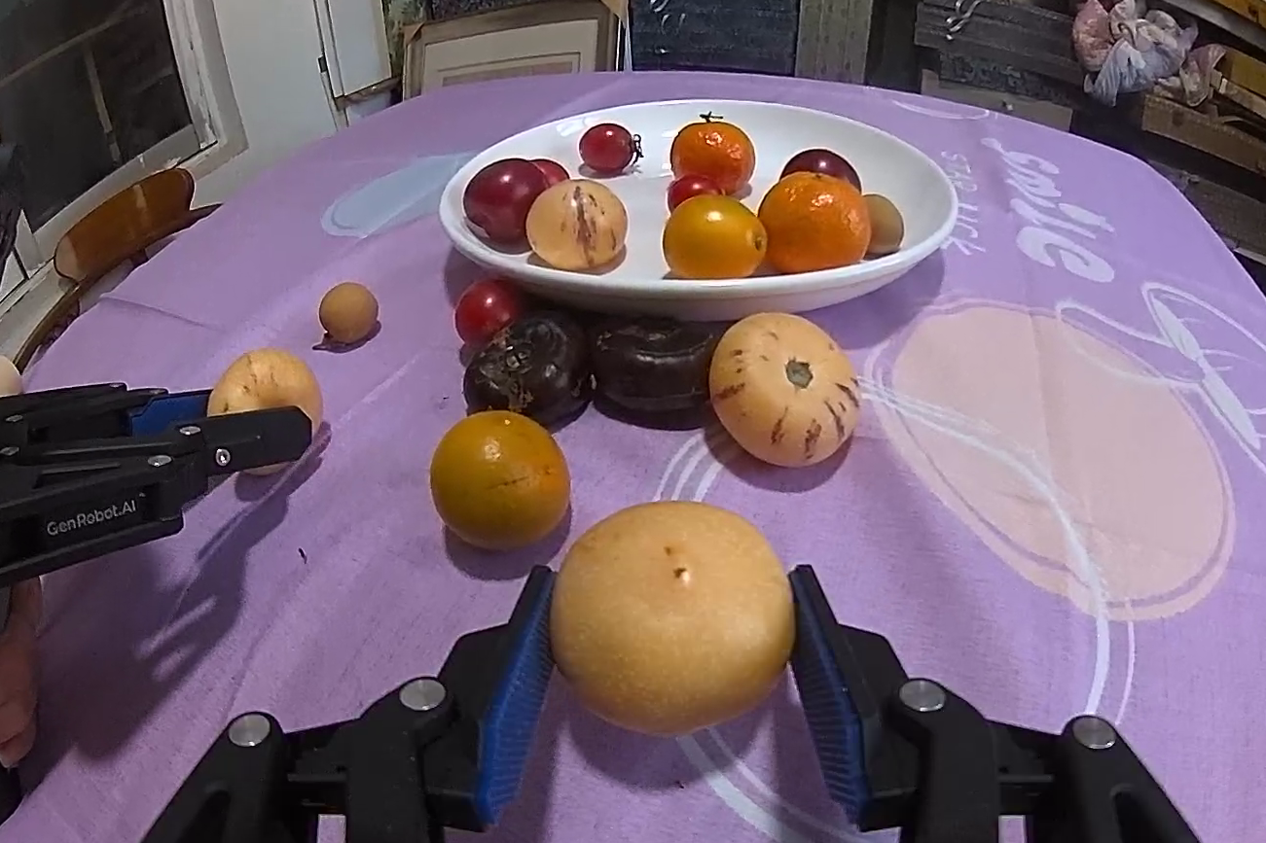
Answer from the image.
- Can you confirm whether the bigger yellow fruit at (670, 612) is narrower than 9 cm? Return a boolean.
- True
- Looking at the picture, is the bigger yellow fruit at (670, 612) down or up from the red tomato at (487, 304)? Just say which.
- Down
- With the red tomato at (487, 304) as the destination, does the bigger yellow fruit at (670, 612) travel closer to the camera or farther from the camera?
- Farther
